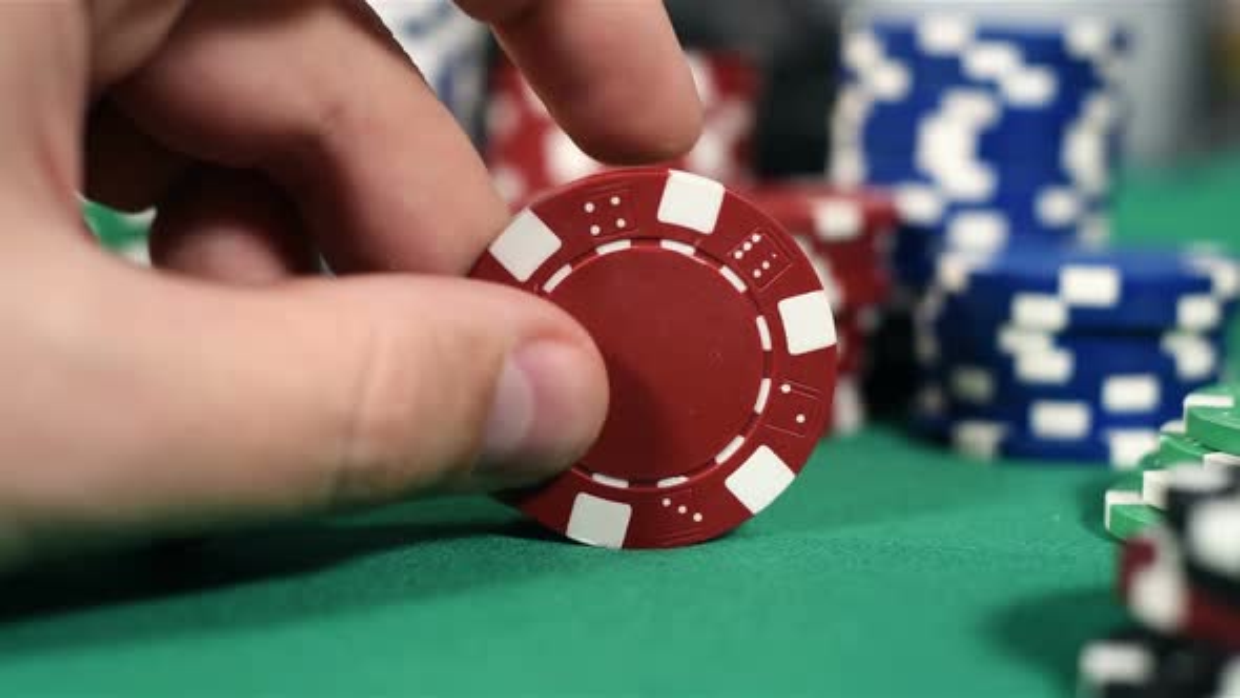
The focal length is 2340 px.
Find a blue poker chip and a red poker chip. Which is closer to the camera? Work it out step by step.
Blue poker chip: pixel (1066, 385), depth: about 29.4 cm
Red poker chip: pixel (675, 354), depth: about 23.2 cm
Compare the depths: 23.2 < 29.4
Answer: red poker chip
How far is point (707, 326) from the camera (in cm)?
23.2
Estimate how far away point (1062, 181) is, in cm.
37.2
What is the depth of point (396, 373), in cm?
20.2
